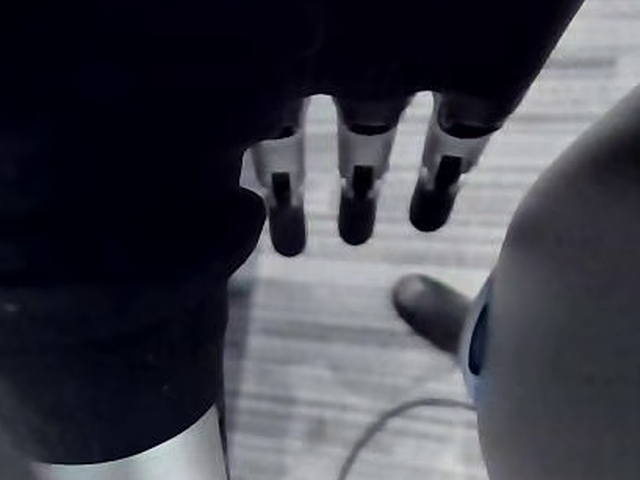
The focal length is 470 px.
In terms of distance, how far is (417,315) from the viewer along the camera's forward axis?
1.841 ft

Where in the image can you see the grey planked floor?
(320,366)

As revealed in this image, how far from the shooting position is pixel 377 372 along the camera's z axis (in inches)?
22.08

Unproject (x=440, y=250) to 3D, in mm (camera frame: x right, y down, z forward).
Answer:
(148, 14, 575)

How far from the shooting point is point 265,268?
632 mm

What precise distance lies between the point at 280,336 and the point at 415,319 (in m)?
0.17

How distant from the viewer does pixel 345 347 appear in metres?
0.58

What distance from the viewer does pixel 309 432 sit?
0.57 meters

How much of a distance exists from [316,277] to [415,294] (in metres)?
0.13

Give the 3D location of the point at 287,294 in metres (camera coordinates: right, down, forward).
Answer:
(-0.043, 0.072, 0.615)

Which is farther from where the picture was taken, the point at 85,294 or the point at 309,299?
the point at 309,299

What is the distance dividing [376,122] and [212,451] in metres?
0.07

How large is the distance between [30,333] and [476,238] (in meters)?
0.56

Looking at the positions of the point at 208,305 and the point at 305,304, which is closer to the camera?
the point at 208,305

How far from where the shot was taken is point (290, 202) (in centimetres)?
18.3

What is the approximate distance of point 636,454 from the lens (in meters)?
0.09

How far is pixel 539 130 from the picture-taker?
1.893 ft
